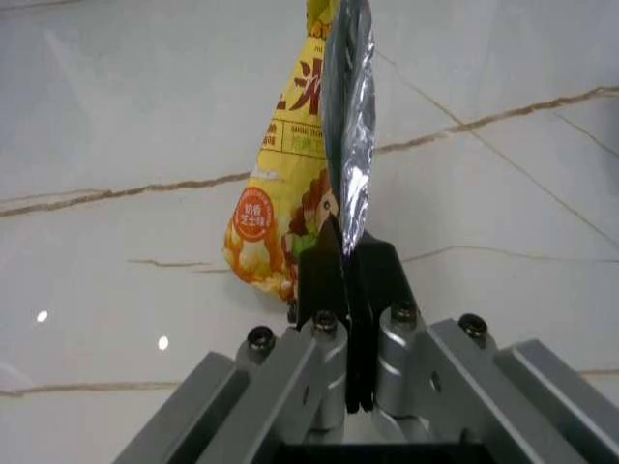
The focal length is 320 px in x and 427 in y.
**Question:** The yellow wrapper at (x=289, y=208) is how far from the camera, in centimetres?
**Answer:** Maybe 14.1 cm.

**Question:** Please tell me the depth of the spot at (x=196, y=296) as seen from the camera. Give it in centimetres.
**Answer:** Depth: 15.2 cm.

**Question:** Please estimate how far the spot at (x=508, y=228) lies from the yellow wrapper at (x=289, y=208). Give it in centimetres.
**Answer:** Roughly 10.1 cm in a straight line.

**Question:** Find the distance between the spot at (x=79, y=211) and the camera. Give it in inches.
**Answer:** 7.8 in, roughly.

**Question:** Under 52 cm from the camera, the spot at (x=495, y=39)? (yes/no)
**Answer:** yes

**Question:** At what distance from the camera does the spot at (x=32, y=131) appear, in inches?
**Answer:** Approximately 10.2 in.

